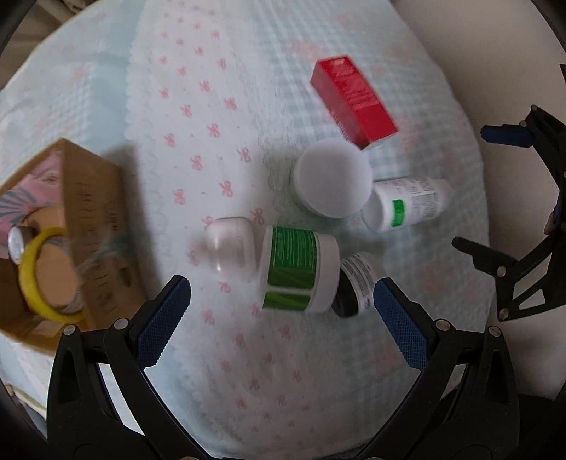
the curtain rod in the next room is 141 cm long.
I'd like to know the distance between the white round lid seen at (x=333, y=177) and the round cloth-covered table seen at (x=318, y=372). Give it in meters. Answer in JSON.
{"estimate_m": 0.204}

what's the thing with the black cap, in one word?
bottle

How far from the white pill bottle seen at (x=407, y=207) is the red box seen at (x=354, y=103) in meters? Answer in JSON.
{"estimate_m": 0.112}

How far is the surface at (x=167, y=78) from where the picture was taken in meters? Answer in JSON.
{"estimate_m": 0.184}

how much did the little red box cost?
i can't tell the price of the red box from a photo.

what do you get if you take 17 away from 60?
that's 43

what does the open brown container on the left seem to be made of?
it looks like it's made of cardboard.

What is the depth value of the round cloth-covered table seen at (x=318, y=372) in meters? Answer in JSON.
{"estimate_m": 0.197}

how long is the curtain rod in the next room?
it's 141 cm long.

